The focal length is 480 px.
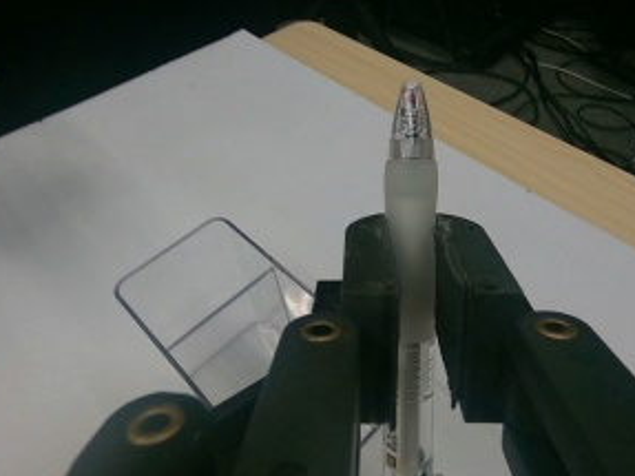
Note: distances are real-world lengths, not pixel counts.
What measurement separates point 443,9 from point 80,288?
4.863ft

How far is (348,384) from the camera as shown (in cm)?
6.2

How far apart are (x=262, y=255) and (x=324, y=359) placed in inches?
11.66

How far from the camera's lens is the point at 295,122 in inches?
18.00

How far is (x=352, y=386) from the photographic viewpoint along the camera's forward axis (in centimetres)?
6.1

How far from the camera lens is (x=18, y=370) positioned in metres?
0.324

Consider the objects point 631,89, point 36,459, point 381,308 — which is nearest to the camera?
point 381,308

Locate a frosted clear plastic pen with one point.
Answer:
(410,282)

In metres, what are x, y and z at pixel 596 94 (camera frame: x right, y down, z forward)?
(0.895, -0.463, 1.444)

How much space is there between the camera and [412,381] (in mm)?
100

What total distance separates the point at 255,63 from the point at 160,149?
0.156 metres

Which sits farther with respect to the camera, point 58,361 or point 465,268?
point 58,361

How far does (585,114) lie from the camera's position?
4.564ft

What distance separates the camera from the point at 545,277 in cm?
31.6

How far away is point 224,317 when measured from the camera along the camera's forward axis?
1.084 feet

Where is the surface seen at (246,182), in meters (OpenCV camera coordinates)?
(-0.058, -0.047, 0.413)

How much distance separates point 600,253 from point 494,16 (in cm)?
143.6

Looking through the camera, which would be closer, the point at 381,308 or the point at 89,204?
the point at 381,308
